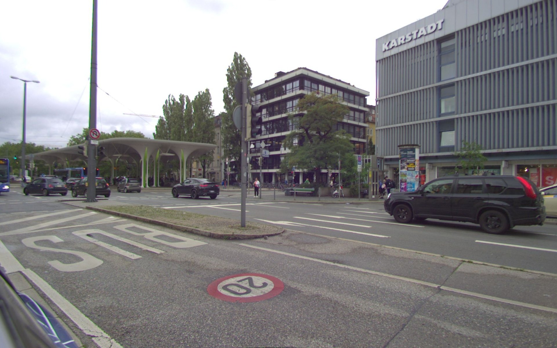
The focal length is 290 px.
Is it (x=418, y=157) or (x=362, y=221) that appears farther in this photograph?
(x=418, y=157)

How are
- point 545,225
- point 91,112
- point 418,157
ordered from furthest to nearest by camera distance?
point 418,157 → point 91,112 → point 545,225

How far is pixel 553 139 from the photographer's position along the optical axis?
2552 cm

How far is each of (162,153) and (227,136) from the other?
19746 millimetres

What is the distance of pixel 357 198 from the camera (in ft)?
76.0

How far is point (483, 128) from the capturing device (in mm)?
30150

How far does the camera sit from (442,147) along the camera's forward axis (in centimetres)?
3363

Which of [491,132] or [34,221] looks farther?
[491,132]

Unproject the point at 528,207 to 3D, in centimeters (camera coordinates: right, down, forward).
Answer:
(679, 91, 774)

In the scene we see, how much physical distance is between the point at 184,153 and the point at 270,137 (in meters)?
21.0

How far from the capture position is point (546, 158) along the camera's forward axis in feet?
88.4

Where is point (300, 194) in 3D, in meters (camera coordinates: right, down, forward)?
(2.38, 1.92, 26.50)

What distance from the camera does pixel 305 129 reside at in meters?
26.8

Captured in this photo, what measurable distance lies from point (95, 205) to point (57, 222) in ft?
19.0

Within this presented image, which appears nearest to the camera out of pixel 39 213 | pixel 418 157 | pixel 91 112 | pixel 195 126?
pixel 39 213

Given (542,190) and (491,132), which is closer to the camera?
(542,190)

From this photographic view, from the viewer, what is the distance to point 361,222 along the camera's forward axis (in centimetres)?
1012

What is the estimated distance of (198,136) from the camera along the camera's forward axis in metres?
76.4

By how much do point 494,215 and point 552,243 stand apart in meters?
1.45

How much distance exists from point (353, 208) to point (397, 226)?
6811 mm

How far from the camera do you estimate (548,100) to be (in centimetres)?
2562

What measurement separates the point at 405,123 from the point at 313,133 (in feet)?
46.1

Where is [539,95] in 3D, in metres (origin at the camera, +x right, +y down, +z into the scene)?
(24.54, -6.95, 26.78)
